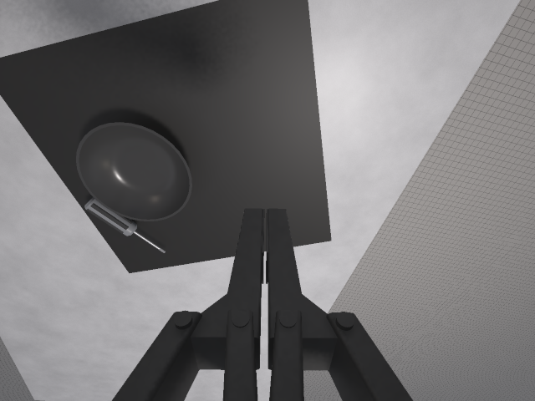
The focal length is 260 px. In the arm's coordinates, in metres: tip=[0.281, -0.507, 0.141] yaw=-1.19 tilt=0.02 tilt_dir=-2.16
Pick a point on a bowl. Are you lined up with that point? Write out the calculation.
Bowl: at (134, 171)
Spot straight below the gripper: (264, 110)
Offset right in the image ≈ -0.159 m
Offset up in the image ≈ -0.074 m
Image right, in the arm's axes = (cos(yaw), sin(yaw)) = (cos(-1.19), sin(-1.19)) = (0.372, -0.928)
Image up, in the arm's axes = (-sin(yaw), cos(yaw)) = (0.928, 0.372)
Move = offset right × image right + offset up × image up = -0.159 × (0.372, -0.928) + (-0.074) × (0.928, 0.372) = (-0.128, 0.120) m
New position = tip + move = (0.281, -0.507) + (-0.128, 0.120) = (0.153, -0.387) m
Length of the move = √((-0.128)² + 0.120²) = 0.175 m
Lined up (within 0.02 m)? 0.175 ≥ 0.02, so no
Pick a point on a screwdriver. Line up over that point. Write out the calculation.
Screwdriver: at (115, 220)
Spot straight below the gripper: (264, 110)
Offset right in the image ≈ -0.194 m
Offset up in the image ≈ -0.139 m
Image right, in the arm's axes = (cos(yaw), sin(yaw)) = (cos(-1.19), sin(-1.19)) = (0.372, -0.928)
Image up, in the arm's axes = (-sin(yaw), cos(yaw)) = (0.928, 0.372)
Move = offset right × image right + offset up × image up = -0.194 × (0.372, -0.928) + (-0.139) × (0.928, 0.372) = (-0.201, 0.128) m
New position = tip + move = (0.281, -0.507) + (-0.201, 0.128) = (0.080, -0.379) m
Length of the move = √((-0.201)² + 0.128²) = 0.238 m
Lined up before moving (within 0.02 m)? 0.238 ≥ 0.02, so no
